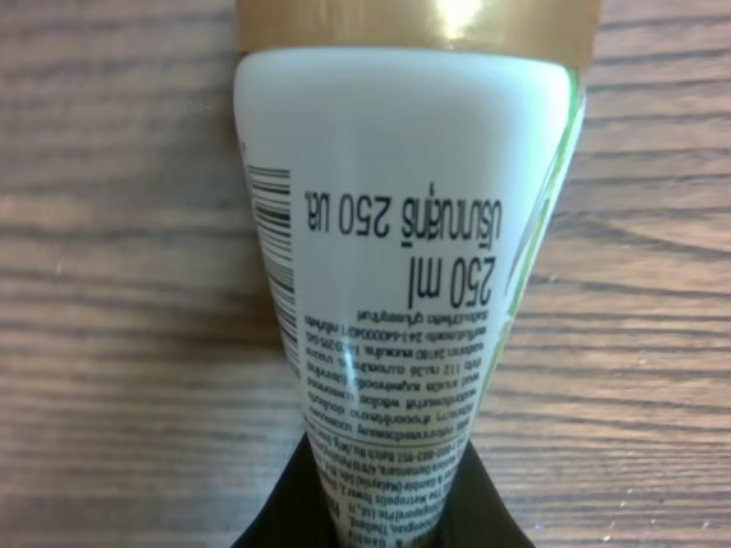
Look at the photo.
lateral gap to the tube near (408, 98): right: 0.5 cm
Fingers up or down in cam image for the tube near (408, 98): up
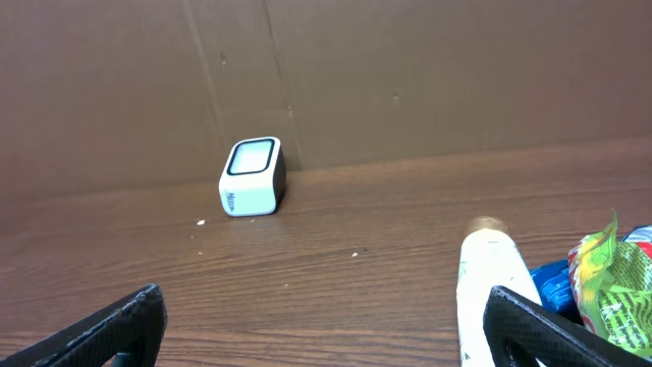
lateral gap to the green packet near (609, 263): right: 19.6 cm
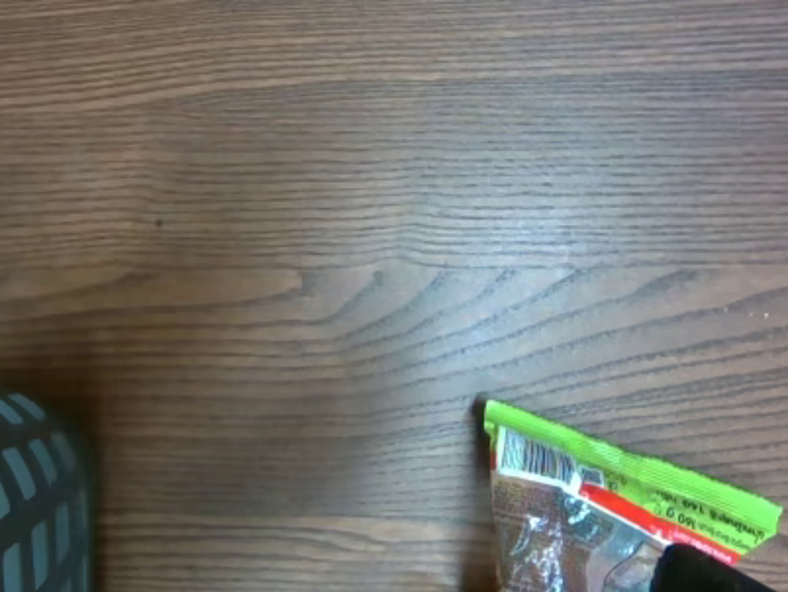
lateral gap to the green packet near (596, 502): right: 12.6 cm
